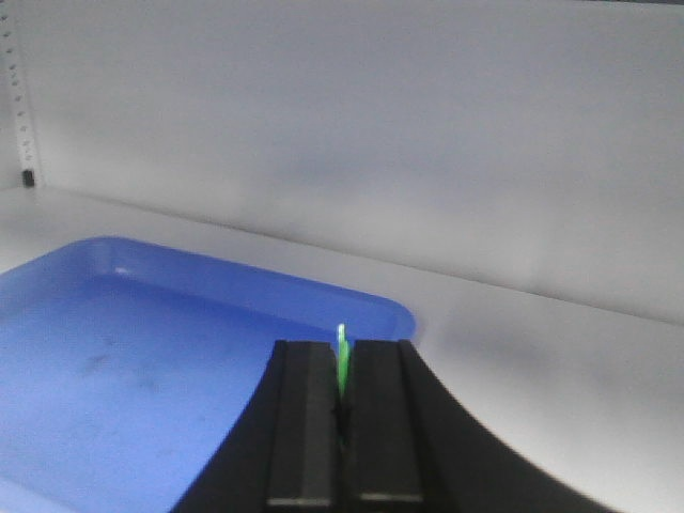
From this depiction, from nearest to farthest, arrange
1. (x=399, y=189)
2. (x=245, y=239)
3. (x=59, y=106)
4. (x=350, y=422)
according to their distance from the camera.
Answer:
(x=350, y=422), (x=399, y=189), (x=245, y=239), (x=59, y=106)

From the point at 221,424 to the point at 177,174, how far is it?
15.04 inches

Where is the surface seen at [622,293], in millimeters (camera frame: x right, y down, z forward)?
(256, 50, 487)

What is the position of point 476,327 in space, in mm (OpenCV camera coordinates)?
(112, 75, 444)

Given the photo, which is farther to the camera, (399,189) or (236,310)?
(399,189)

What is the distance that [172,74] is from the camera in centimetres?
58.5

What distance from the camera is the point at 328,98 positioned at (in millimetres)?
528

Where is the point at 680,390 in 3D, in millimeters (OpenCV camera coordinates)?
(243, 109, 382)

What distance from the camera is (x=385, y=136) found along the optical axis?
520 mm

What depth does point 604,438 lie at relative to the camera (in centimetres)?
33.4

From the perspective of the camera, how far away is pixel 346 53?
1.662 feet

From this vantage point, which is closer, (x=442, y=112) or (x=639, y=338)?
(x=639, y=338)

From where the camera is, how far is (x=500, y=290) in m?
0.507

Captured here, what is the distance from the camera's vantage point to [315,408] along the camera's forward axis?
9.1cm

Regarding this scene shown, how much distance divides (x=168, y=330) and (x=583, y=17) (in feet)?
1.350

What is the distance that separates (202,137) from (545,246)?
15.06 inches

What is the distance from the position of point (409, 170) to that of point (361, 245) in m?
0.100

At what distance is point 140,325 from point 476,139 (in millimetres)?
331

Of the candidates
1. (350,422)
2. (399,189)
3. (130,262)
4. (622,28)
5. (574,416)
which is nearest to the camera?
(350,422)

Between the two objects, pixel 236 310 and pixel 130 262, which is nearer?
pixel 236 310

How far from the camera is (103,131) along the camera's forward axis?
64.9 centimetres

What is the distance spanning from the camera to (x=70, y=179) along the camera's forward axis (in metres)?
0.694

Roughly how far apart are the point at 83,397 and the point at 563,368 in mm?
335
